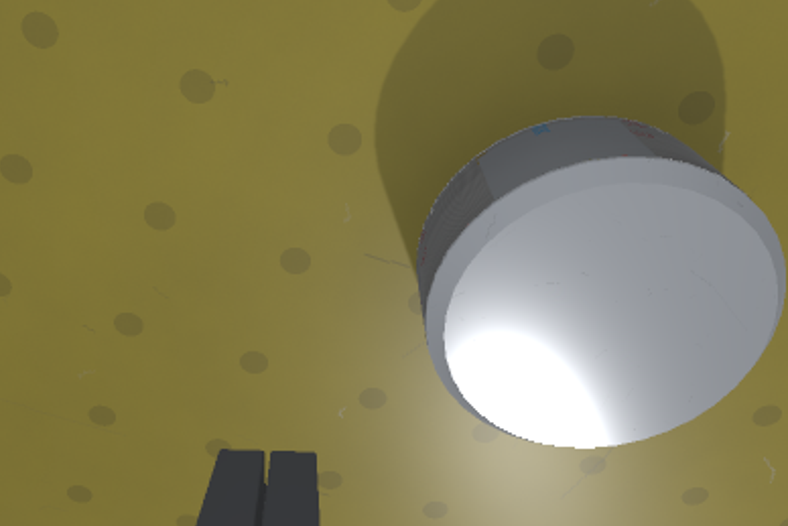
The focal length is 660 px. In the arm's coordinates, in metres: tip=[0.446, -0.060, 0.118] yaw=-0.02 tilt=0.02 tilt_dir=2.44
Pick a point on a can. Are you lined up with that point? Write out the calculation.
Can: at (596, 283)
Where the gripper would land: (300, 257)
Offset right in the image ≈ 0.070 m
Offset up in the image ≈ 0.017 m (as if seen from straight overhead; perspective puts the point's pixel below the landing spot)
Image right, in the arm's axes = (cos(yaw), sin(yaw)) = (cos(-0.02), sin(-0.02)) = (1.000, -0.020)
Image up, in the arm's axes = (-sin(yaw), cos(yaw)) = (0.020, 1.000)
Move = offset right × image right + offset up × image up = 0.070 × (1.000, -0.020) + 0.017 × (0.020, 1.000) = (0.070, 0.016) m
New position = tip + move = (0.446, -0.060) + (0.070, 0.016) = (0.516, -0.044) m
Length of the move = √(0.070² + 0.016²) = 0.072 m
Lined up (within 0.02 m)? 0.072 ≥ 0.02, so no
